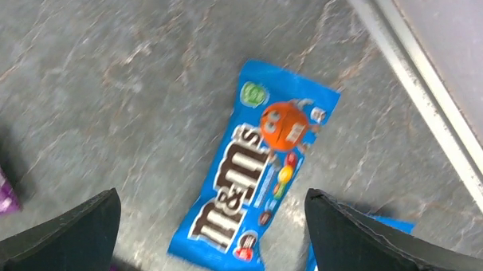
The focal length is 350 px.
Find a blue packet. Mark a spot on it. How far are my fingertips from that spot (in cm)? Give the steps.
Where the fingertips would meet: pixel (211, 197), depth: about 15.0 cm
Blue packet: pixel (285, 104), depth: about 21.5 cm
Forward = object depth - fingertip depth = 21.5 - 15.0 = 6.5 cm
Right of the fingertips: about 4.6 cm
Down from the fingertips: about -5.0 cm
Total distance = sqrt(forward^2 + right^2 + down^2) = sqrt(6.5^2 + 4.6^2 + (-5.0)^2) = 9.4 cm
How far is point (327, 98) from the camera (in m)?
0.22
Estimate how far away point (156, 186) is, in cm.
23.9
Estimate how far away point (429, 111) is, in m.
0.23
